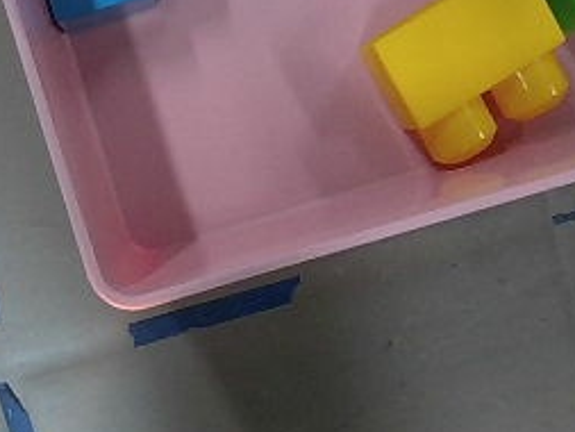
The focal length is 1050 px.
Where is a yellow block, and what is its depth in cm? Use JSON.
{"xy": [485, 28], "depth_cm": 39.3}
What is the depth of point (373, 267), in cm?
44.0
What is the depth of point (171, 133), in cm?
42.9
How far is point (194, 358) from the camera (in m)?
0.444
